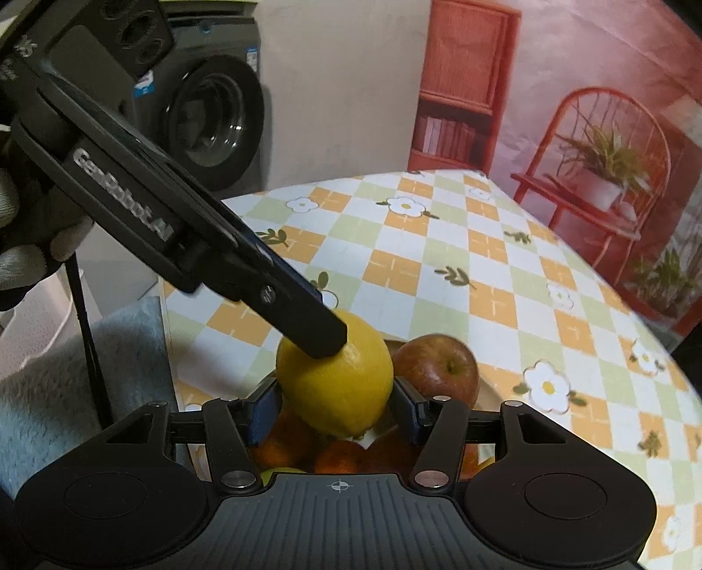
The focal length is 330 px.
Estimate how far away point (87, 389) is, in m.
0.198
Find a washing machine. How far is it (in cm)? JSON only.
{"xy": [198, 103], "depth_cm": 88.2}
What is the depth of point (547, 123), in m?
0.569
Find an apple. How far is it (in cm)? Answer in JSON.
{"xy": [437, 365], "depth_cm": 18.1}
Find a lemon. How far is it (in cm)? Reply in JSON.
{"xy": [340, 393], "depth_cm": 12.0}
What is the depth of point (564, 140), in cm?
57.6
